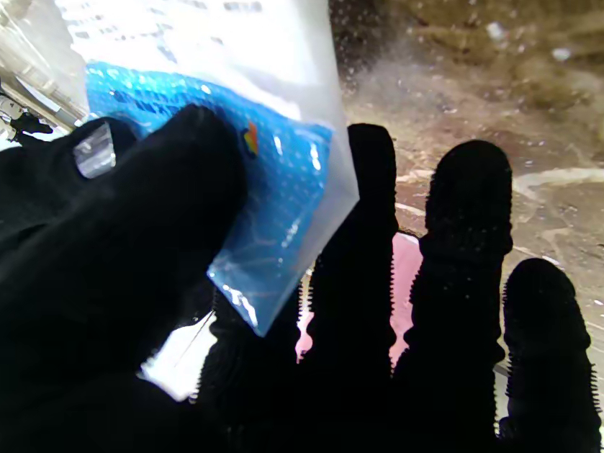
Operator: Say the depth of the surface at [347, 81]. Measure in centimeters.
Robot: 12.1 centimeters or so.
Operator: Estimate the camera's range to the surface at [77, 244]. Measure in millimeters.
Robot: Roughly 62 millimeters.
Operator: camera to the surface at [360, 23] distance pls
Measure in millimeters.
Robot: Roughly 93 millimeters from the viewpoint.
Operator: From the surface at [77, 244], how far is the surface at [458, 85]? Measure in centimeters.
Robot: About 8.5 centimeters.
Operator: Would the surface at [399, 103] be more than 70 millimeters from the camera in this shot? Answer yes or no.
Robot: Yes.
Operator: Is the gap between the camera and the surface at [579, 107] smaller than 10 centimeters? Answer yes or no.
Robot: Yes.
